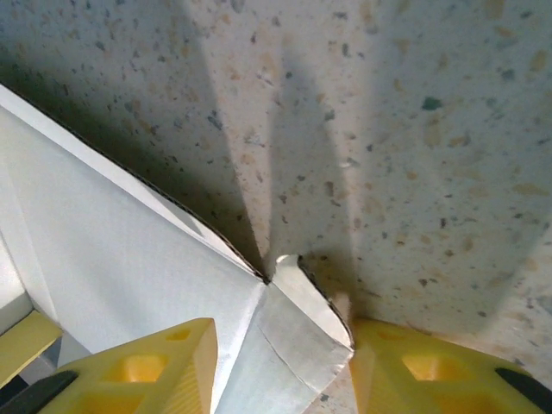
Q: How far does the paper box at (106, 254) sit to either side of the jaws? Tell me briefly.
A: Something like 7.6 cm left.
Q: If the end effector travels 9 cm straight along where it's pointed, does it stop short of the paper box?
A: No
